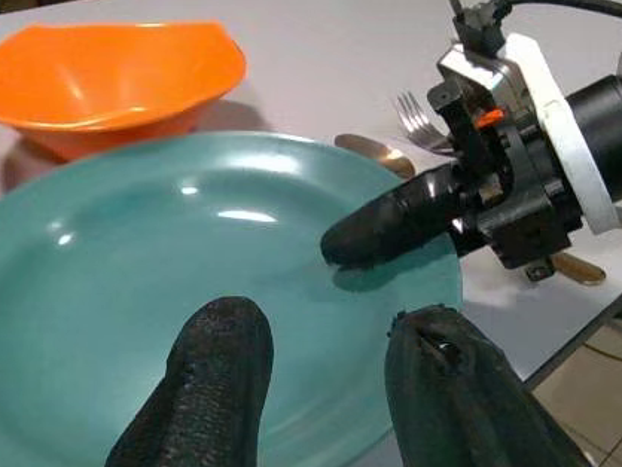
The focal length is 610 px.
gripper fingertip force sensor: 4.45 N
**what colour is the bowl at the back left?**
bright orange

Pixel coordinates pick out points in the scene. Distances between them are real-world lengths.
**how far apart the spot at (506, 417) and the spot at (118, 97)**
~0.412 meters.

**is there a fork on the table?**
yes, there's a fork lying on the table.

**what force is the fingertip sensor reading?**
4.45 N

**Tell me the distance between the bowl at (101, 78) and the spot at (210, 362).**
~0.400 meters.

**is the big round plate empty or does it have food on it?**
it's empty

